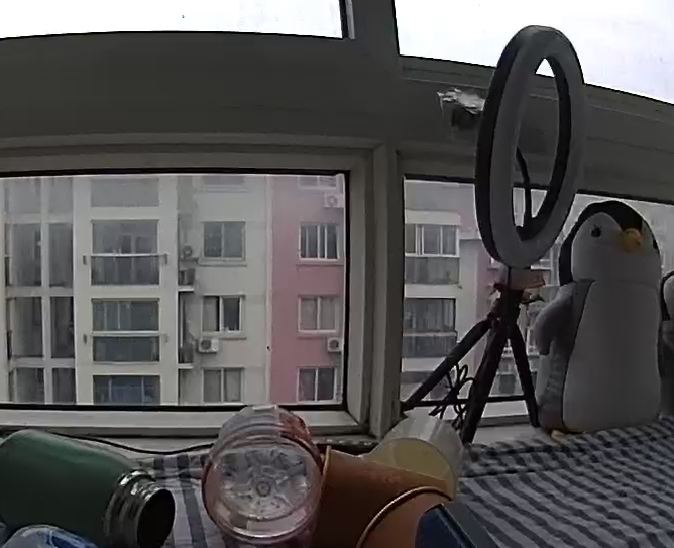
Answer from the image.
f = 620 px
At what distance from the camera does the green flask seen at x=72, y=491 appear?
35.1 cm
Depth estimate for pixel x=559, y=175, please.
72.3 cm
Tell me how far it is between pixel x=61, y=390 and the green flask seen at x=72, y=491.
36.5 cm
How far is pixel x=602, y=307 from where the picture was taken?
73.3 cm
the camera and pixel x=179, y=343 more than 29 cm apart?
yes
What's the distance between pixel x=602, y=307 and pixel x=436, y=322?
21.9 cm
